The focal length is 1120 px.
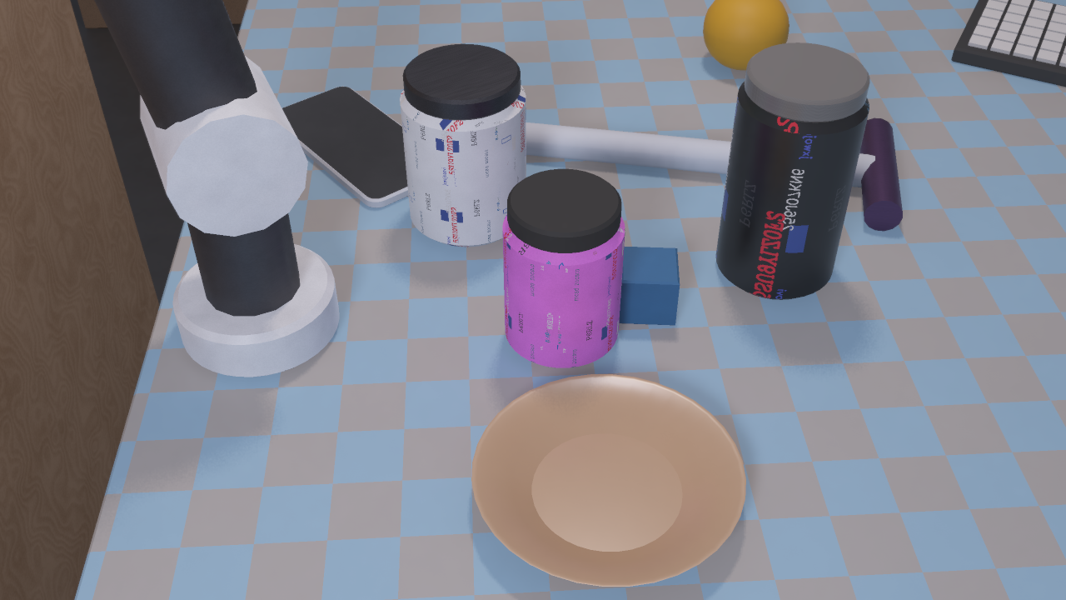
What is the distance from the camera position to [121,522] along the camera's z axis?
0.610 m

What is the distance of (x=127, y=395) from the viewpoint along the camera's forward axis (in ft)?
4.199

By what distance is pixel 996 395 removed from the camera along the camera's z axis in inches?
26.82

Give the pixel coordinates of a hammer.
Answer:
(715, 156)

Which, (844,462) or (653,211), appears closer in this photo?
(844,462)

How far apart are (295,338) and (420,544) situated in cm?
16.0

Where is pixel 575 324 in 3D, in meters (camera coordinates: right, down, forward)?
(0.026, 0.015, 0.668)

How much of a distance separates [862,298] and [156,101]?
0.459 meters

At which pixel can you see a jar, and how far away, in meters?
[791, 168], 0.673 meters

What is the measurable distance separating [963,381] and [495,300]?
30.0cm

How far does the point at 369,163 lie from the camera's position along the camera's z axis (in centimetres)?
85.5

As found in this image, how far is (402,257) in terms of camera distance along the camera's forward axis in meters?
0.782

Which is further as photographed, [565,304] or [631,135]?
[631,135]

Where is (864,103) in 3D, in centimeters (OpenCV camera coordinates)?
(20.0, -11.8, 67.6)

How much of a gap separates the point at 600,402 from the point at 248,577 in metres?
0.220

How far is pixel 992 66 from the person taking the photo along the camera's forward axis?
3.191ft

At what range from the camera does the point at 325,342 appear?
70.7 centimetres

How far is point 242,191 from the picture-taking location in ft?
2.008

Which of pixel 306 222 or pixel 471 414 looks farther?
pixel 306 222
